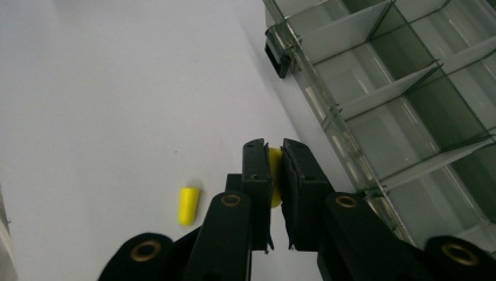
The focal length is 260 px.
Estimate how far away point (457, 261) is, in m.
0.048
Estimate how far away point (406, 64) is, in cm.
16.4
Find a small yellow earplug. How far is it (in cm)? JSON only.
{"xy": [190, 192], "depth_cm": 16.5}
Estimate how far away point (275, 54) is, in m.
0.169
